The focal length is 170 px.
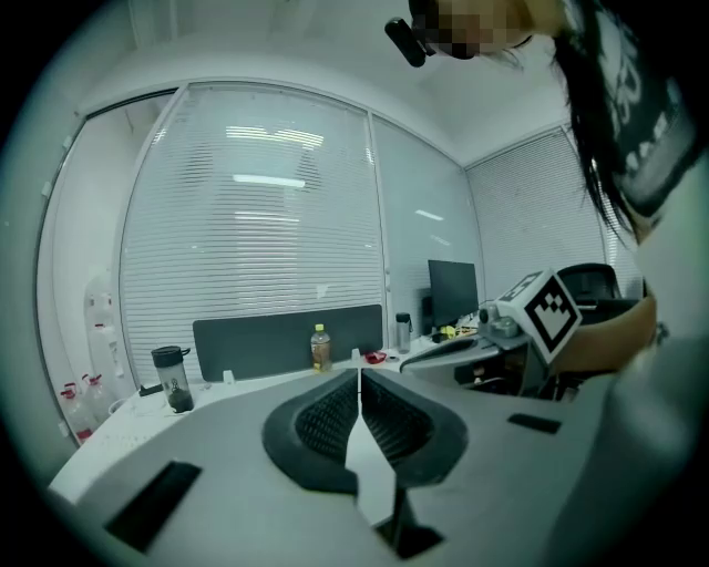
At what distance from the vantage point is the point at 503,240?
1.287 m

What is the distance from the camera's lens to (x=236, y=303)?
57.0 cm

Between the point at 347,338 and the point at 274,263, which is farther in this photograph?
the point at 347,338

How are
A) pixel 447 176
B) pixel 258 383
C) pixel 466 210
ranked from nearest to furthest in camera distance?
pixel 258 383
pixel 447 176
pixel 466 210

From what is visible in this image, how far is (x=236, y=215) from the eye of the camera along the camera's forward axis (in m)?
0.579

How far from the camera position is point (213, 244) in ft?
1.753

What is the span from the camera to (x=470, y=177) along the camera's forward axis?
1.467 meters

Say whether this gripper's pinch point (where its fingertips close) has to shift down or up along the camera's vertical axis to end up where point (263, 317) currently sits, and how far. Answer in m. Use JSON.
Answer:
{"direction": "down", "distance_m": 0.075}

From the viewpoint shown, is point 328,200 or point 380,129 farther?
point 380,129

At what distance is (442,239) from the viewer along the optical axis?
117.2 cm

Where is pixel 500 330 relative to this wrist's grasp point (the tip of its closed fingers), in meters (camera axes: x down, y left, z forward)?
(-0.005, -0.139, 0.026)

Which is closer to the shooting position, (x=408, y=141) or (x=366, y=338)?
(x=366, y=338)

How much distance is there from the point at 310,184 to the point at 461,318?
1.252 m

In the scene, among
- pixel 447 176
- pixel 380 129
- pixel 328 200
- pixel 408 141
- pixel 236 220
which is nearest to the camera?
pixel 236 220

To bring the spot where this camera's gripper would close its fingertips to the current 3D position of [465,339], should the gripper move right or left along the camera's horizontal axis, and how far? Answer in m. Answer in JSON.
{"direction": "right", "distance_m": 0.129}

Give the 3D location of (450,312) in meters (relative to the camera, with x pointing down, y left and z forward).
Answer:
(0.177, -0.565, 0.921)

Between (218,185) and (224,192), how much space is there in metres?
0.045

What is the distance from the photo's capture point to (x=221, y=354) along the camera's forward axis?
0.491 meters

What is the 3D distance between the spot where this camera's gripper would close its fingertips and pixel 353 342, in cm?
68.0

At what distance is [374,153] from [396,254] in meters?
0.678

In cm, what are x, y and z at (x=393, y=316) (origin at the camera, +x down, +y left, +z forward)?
(18.2, -20.9, 90.7)

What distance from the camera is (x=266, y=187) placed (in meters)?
0.637

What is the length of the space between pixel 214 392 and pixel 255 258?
1.749 ft

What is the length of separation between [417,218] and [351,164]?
54.3 centimetres

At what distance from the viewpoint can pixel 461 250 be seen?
1.299 m

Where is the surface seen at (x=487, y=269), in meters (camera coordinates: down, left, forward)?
(-0.142, -1.347, 1.451)

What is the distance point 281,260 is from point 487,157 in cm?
214.9
